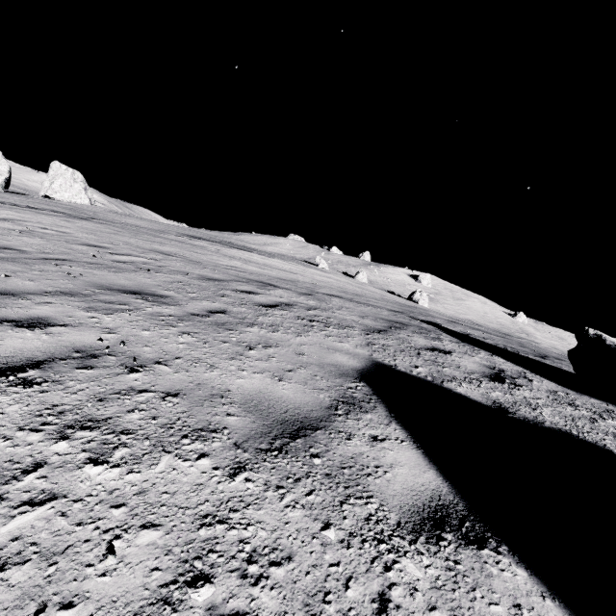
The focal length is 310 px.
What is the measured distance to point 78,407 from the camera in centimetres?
210

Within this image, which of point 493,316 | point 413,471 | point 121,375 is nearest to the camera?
point 413,471

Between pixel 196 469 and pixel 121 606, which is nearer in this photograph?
pixel 121 606

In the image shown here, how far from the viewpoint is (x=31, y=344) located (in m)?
2.75

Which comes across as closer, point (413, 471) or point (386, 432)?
point (413, 471)

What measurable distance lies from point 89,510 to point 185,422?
0.74 m

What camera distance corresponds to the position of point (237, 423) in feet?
7.47

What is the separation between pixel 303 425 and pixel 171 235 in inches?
720

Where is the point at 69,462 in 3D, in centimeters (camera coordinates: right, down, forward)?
(-131, 85, 169)

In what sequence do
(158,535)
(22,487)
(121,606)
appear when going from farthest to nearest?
(22,487)
(158,535)
(121,606)

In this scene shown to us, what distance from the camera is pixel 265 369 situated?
3.29 metres

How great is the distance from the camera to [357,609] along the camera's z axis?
4.22 feet

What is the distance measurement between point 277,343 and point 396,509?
263 cm

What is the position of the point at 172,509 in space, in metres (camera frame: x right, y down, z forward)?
(-0.68, 1.01, 1.54)

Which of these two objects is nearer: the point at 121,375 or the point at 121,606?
the point at 121,606

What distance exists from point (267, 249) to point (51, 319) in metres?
70.9

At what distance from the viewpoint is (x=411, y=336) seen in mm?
6281

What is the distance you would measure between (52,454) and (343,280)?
20.6 meters

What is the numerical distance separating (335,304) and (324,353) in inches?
153

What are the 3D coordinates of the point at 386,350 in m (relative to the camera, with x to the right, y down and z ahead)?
(1.25, 0.68, 4.91)

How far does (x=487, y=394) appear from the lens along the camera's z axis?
405cm

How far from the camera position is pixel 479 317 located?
5825cm

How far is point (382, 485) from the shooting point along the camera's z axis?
1983 mm
